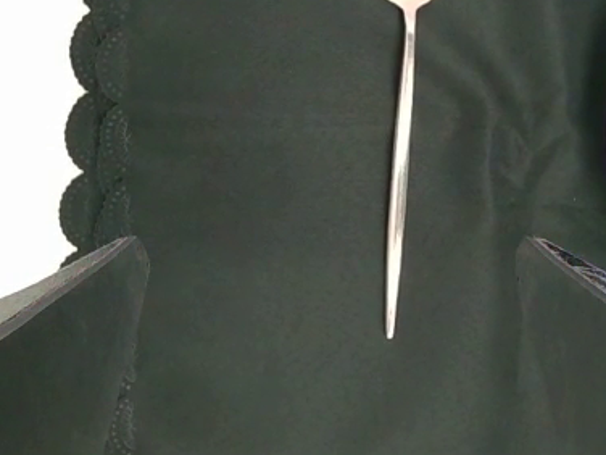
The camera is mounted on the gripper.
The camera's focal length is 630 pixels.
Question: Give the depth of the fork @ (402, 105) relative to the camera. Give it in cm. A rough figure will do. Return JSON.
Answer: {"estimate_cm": 30}

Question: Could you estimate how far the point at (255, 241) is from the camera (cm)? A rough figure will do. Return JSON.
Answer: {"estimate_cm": 31}

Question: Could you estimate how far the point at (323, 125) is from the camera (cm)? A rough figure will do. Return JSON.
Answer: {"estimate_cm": 30}

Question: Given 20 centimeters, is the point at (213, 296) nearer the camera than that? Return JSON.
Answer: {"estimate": false}

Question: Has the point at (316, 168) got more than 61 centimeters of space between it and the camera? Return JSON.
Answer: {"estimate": false}

